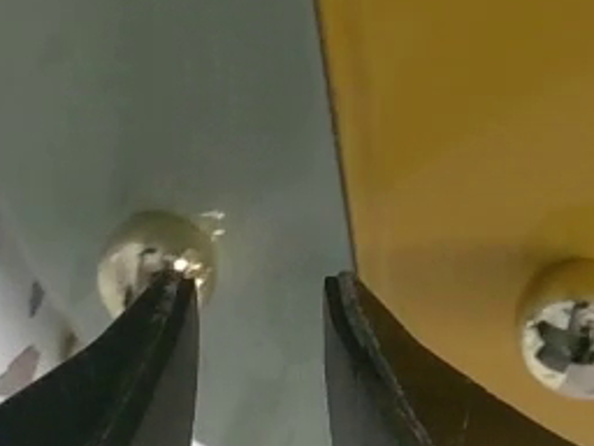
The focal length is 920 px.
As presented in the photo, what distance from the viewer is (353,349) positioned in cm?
11.0

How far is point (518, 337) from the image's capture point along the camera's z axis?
15.9 centimetres

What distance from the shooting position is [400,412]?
90 mm

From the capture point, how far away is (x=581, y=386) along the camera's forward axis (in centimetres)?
15.2

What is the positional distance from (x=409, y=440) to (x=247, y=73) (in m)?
0.08

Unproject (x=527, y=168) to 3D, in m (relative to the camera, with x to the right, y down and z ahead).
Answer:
(0.036, -0.009, 0.143)

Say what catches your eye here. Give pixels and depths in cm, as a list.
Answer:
- pale drawer (107,8): 14.1 cm

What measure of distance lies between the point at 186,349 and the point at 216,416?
9.3 centimetres

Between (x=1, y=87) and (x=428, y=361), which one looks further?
(x=1, y=87)

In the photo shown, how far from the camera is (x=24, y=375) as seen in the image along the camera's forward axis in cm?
24.2

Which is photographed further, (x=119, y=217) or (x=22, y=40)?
(x=119, y=217)

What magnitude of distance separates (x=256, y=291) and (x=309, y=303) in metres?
0.01

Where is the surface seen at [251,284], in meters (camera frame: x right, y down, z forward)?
(-0.009, 0.012, 0.179)

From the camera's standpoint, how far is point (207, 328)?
0.19 metres

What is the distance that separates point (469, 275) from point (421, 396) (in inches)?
2.74

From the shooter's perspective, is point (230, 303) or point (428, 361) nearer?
point (428, 361)

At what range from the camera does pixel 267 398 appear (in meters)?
0.21

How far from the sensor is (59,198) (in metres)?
0.17
